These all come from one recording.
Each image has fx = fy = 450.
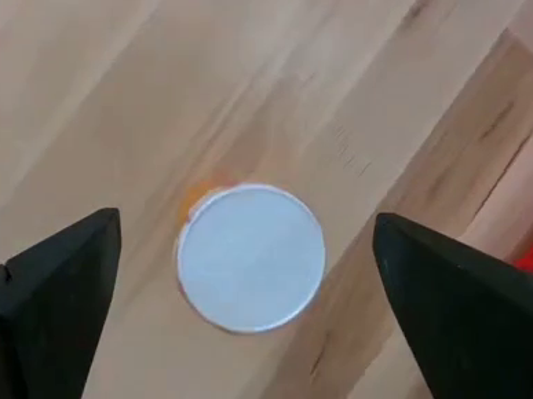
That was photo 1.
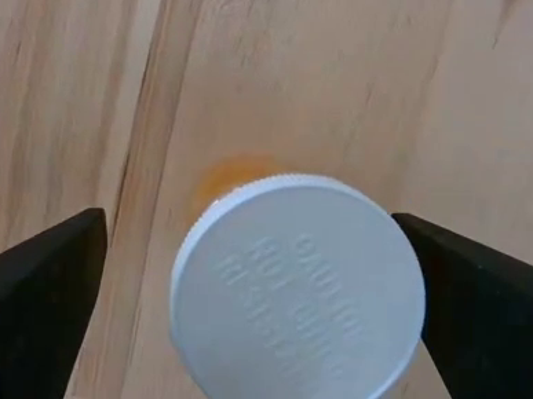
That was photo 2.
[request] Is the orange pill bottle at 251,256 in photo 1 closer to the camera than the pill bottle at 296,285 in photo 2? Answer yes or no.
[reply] no
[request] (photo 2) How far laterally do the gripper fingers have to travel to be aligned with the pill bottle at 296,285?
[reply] 0.4 centimetres right
